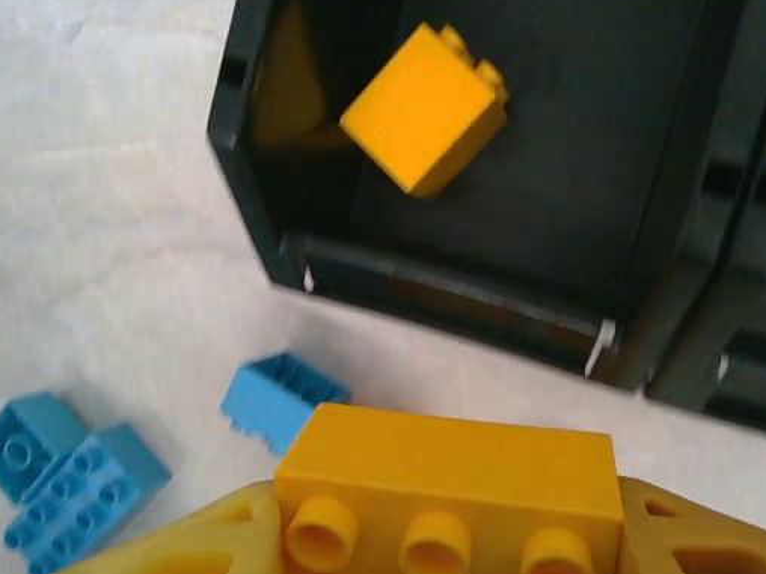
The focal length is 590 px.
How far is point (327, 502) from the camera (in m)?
0.08
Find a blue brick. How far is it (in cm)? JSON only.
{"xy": [26, 445], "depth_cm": 23.3}
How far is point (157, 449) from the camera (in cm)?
24.4
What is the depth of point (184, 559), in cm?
6.9
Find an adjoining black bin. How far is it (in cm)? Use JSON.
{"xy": [585, 220], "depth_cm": 19.9}
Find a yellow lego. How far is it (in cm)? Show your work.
Pixel: (427, 113)
Opposite edges: (379, 164), (473, 63)
Span in the image = √((473 - 379)² + (164 - 63)²) = 138 px
Real span ≈ 4.1 cm
Distance = focal length × real span / span in the image = 590 × 4.1 / 138 = 17.5 cm
